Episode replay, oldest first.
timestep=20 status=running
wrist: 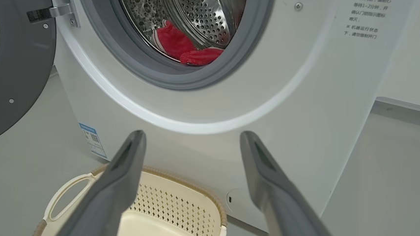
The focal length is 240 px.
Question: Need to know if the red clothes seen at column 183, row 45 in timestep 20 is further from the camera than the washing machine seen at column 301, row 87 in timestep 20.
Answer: Yes.

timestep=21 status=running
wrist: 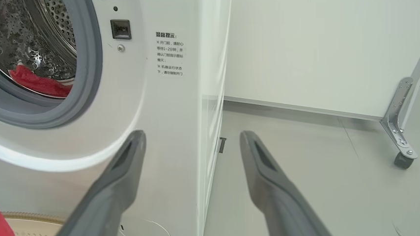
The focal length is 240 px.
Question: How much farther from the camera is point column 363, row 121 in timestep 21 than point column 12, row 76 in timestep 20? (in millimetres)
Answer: 620

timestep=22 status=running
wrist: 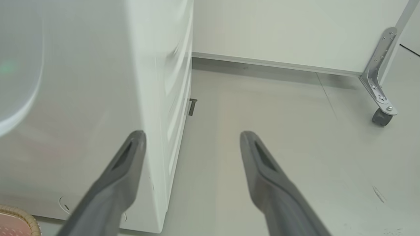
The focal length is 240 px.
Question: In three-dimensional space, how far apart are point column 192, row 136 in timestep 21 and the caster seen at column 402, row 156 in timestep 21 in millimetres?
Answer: 744

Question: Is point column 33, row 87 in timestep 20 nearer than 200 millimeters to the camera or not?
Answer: No.

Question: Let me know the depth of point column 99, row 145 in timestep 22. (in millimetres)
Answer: 249

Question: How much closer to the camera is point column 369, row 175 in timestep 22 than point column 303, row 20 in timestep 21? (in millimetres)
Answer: 124

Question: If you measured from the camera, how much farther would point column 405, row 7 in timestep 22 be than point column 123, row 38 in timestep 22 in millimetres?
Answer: 482

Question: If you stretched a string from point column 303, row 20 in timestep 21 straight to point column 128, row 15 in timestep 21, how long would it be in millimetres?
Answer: 614

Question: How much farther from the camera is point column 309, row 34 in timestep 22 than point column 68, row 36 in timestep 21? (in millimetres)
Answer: 116

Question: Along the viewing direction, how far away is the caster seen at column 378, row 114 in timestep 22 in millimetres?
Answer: 719

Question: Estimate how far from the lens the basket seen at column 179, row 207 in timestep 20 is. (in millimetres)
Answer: 467

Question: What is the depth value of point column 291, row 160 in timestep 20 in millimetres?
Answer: 352

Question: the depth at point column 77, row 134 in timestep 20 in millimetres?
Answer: 740

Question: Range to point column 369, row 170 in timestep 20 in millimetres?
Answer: 660

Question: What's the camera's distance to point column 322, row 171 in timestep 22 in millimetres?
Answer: 586

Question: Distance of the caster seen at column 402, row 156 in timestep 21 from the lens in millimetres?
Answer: 758

